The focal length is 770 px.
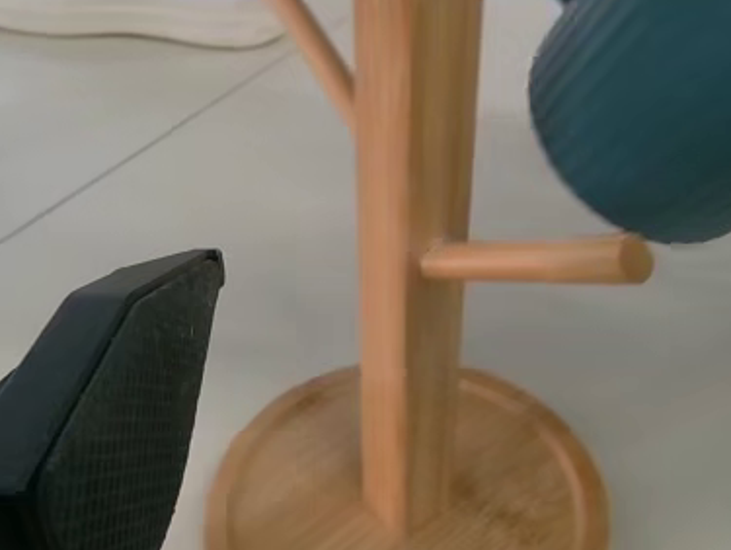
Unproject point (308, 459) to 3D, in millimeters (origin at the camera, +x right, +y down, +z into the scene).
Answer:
(-18, 60, 262)

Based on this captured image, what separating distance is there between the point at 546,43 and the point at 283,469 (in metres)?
0.16

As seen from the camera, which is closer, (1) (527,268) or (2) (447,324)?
(1) (527,268)

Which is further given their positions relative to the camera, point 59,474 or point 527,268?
point 527,268

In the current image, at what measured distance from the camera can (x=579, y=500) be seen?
0.25 m

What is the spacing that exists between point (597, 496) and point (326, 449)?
0.09 meters

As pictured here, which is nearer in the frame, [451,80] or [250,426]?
[451,80]

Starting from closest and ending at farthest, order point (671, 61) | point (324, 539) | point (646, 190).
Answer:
point (671, 61) → point (646, 190) → point (324, 539)

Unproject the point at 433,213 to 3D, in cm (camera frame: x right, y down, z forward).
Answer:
(1.6, -1.4, 17.5)

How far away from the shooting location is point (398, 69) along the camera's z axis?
6.04 inches

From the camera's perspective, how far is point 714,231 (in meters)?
0.18

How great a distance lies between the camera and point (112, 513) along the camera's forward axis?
2.87 inches

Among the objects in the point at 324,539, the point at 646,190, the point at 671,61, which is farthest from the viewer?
the point at 324,539

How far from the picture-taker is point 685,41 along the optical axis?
141mm

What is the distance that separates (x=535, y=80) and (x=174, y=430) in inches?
5.43

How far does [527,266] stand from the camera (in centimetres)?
14.9

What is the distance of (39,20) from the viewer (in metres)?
0.61

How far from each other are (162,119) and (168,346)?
42.9cm

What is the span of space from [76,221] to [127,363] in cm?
34.6

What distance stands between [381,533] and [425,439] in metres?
0.04

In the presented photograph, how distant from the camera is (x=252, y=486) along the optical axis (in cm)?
25.4

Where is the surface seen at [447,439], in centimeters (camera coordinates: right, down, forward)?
(2.4, 4.7, 22.5)

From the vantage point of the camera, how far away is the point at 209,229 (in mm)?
389
